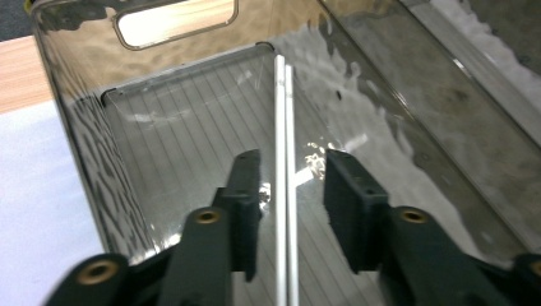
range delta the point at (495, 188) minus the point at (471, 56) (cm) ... -11
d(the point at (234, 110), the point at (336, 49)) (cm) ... 9
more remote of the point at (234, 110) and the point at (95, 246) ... point at (234, 110)
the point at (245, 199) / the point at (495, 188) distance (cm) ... 17
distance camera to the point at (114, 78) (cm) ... 21
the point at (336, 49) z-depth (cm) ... 18
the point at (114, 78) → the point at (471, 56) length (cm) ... 33
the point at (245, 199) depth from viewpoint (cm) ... 8
